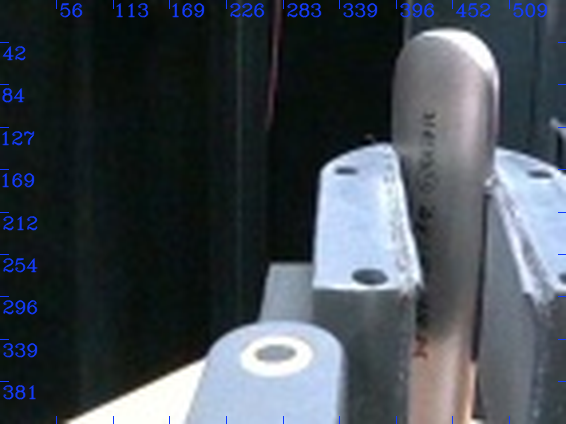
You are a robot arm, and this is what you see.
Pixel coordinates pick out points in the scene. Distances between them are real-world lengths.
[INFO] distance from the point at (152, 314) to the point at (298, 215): 0.32 metres
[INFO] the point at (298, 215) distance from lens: 1.63 metres
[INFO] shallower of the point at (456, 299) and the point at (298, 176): The point at (456, 299)
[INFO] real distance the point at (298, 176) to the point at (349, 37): 0.28 metres
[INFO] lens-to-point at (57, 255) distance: 1.42 metres
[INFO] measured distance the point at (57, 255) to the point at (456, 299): 1.38 metres
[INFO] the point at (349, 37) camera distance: 1.50 metres
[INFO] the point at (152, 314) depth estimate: 1.59 metres
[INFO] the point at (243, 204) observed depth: 1.59 metres
